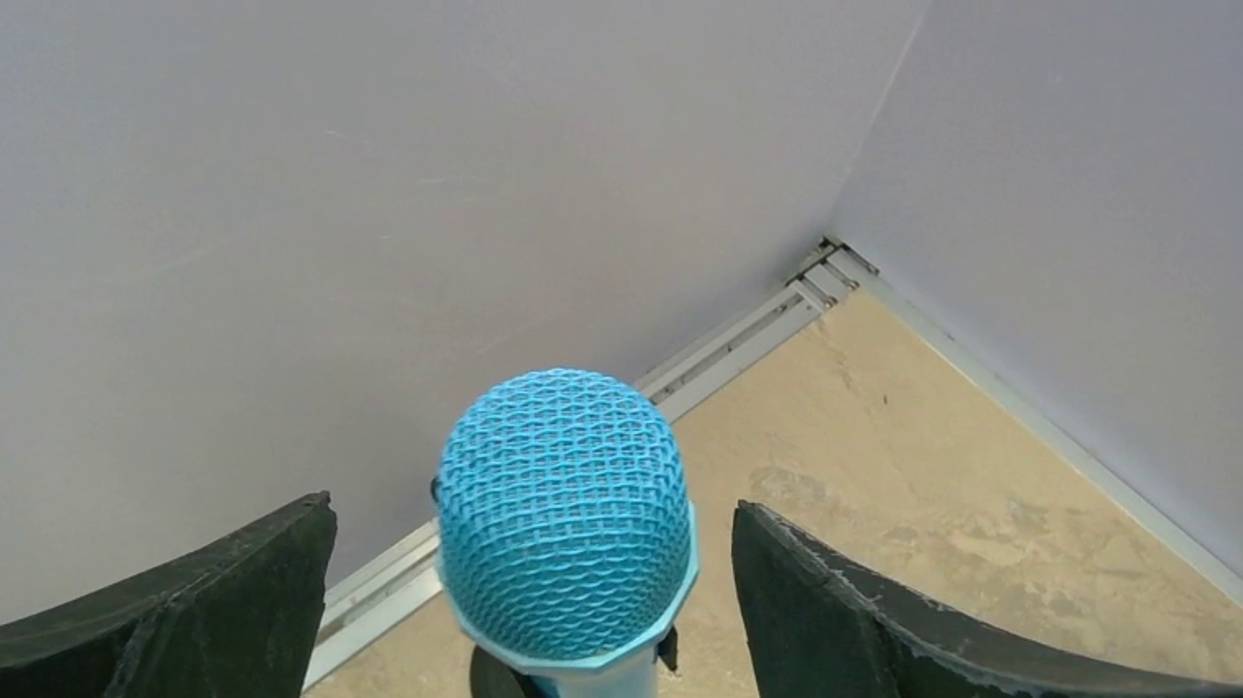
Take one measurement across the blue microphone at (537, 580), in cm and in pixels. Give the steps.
True span: about 4.5 cm
Edge pixels: (442, 587), (699, 570)
Apparent span = sqrt((699 - 442)^2 + (587 - 570)^2) = 258 px
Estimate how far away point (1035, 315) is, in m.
0.525
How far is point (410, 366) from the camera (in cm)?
40.3
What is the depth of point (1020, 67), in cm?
43.5
